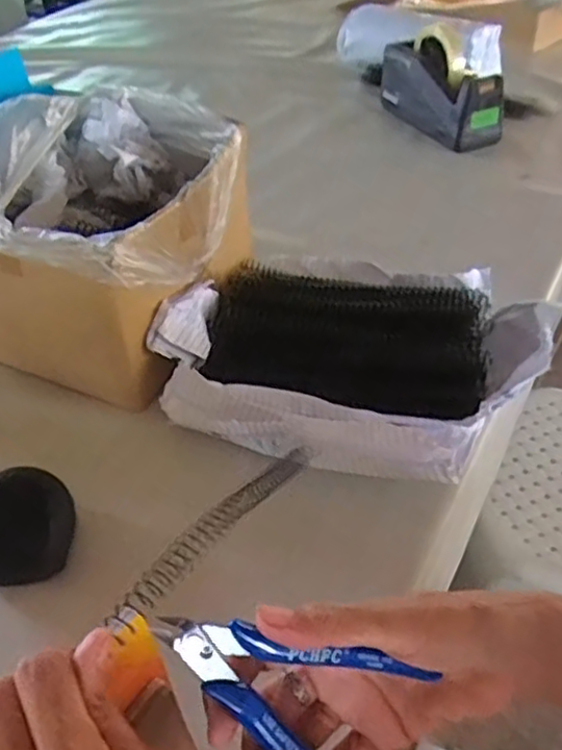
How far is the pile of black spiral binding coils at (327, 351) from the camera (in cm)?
60.4
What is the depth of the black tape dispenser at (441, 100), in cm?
96.9
